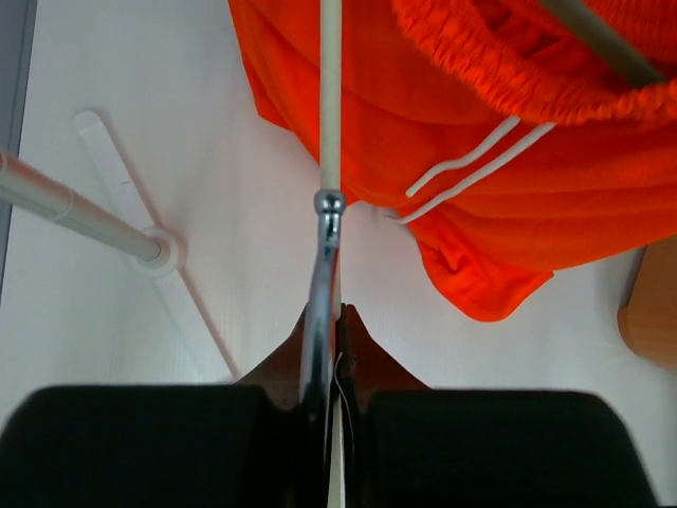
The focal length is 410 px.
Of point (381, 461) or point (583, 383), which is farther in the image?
point (583, 383)

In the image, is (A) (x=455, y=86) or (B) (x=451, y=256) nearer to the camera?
(A) (x=455, y=86)

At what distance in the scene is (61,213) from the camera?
23.9 centimetres

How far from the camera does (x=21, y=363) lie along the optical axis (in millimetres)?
456

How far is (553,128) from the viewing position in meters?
0.225

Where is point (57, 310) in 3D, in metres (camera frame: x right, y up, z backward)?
(-0.323, -0.060, -0.466)

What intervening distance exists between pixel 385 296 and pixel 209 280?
0.214 m

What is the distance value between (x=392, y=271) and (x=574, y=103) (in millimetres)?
363

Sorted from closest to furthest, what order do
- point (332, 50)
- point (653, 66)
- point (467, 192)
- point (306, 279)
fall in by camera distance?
point (332, 50), point (653, 66), point (467, 192), point (306, 279)

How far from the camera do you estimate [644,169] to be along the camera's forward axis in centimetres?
19.3

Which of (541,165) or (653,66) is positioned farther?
(541,165)

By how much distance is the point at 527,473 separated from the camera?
30mm

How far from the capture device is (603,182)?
216 millimetres

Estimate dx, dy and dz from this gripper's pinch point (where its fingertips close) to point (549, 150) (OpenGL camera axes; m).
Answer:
(0.120, 0.080, -0.082)

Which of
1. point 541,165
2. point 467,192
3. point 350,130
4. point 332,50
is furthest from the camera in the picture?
point 350,130

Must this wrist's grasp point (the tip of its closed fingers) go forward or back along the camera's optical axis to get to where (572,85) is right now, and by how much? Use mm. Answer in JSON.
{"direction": "forward", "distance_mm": 23}

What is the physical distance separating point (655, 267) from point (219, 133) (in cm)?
57.2

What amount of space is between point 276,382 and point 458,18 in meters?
0.204

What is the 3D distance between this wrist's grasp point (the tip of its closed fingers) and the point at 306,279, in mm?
359

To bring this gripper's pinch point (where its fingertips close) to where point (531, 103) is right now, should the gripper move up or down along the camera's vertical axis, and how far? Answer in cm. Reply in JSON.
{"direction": "up", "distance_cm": 8.8}

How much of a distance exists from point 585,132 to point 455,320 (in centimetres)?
34.4

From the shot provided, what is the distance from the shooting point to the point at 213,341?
1.533 ft

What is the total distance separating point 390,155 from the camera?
14.02 inches

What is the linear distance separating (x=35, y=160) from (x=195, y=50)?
23.2 centimetres

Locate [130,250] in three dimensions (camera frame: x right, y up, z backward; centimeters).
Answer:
(-19.2, 0.7, -37.6)

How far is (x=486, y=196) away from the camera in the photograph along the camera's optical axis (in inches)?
12.39

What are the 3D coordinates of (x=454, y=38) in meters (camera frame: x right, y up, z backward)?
(0.056, 0.108, -0.201)
